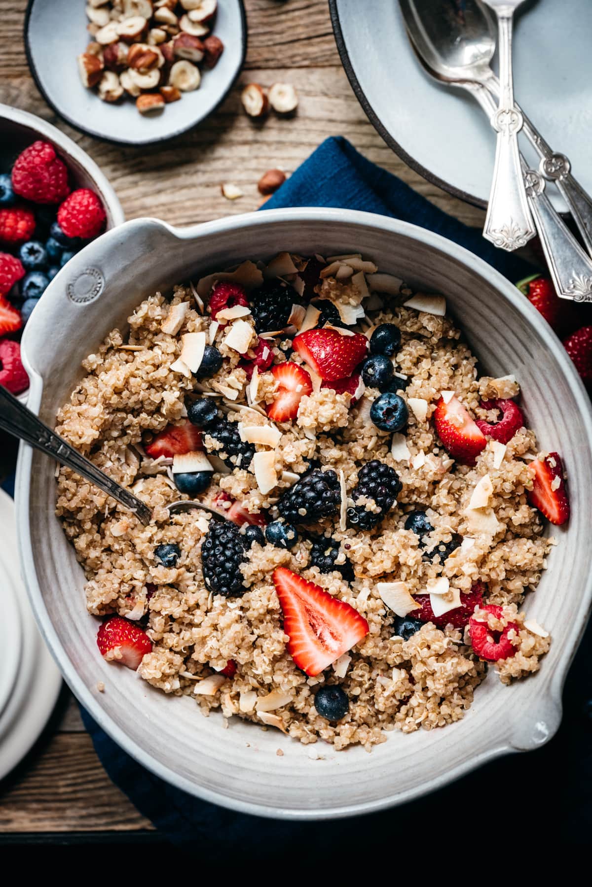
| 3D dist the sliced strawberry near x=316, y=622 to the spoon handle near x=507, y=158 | 20.3 cm |
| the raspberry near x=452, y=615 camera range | 42.4 cm |
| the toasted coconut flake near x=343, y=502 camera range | 42.3 cm |
